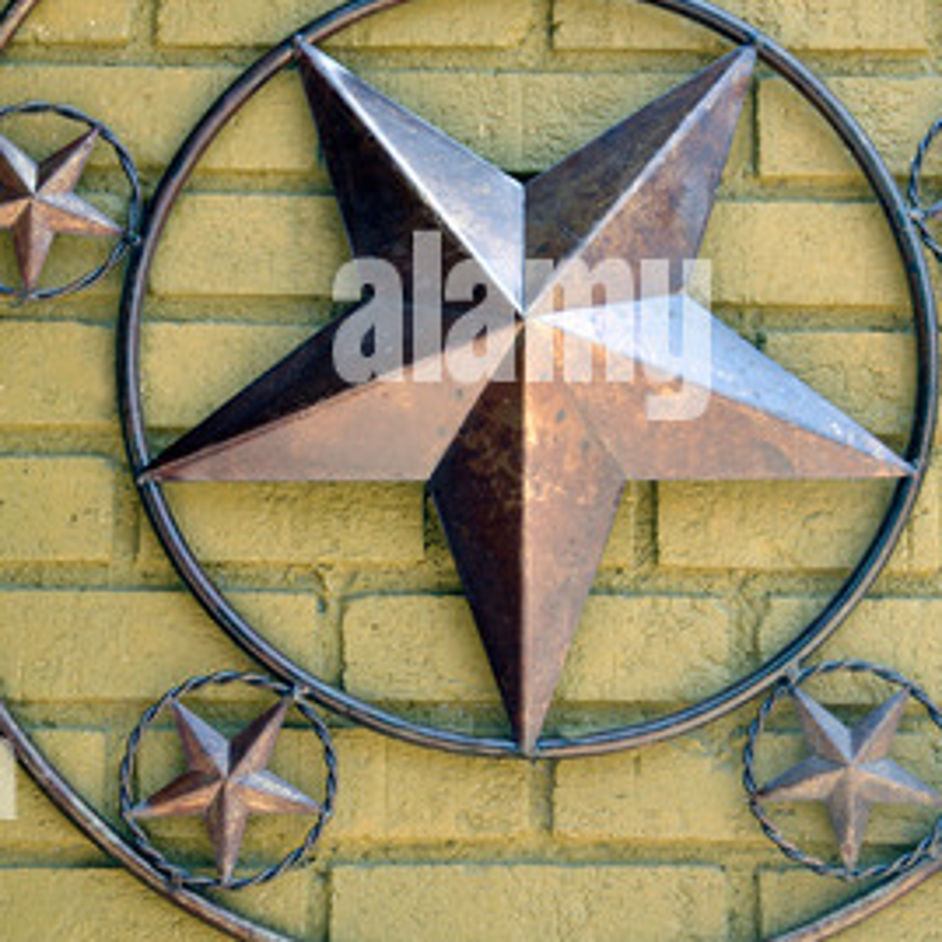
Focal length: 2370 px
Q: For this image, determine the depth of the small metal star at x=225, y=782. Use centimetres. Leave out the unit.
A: 117.1
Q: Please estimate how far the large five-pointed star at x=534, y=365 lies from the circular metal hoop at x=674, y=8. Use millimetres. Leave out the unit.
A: 203
